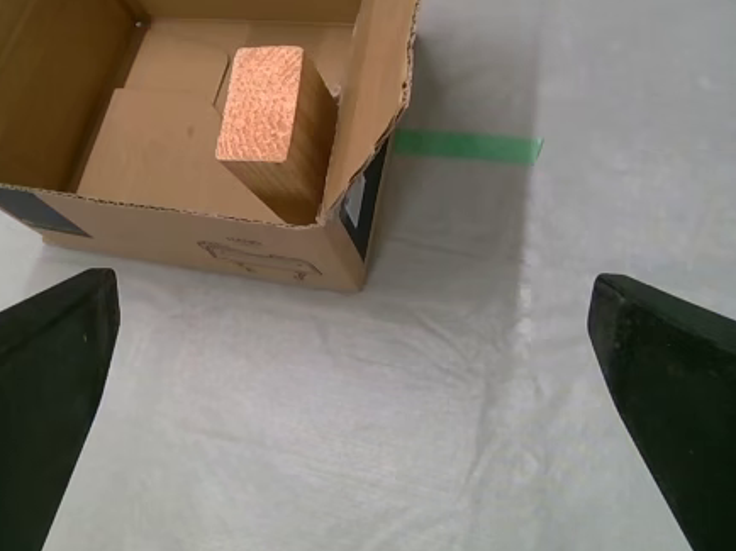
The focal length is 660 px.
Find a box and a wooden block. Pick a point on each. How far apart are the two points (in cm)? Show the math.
Box: at (46, 56), depth ≈ 44.5 cm
Wooden block: at (277, 134), depth ≈ 30.4 cm
Difference across the image ≈ 17.3 cm
Depth difference = 44.5 − 30.4 = 14.1 cm
Straight-line distance = √(difference across the image² + depth difference²) = √(17.3² + 14.1²) = 22.3 cm
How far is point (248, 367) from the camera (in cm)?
38.6
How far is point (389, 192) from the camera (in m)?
0.414
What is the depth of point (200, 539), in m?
0.348
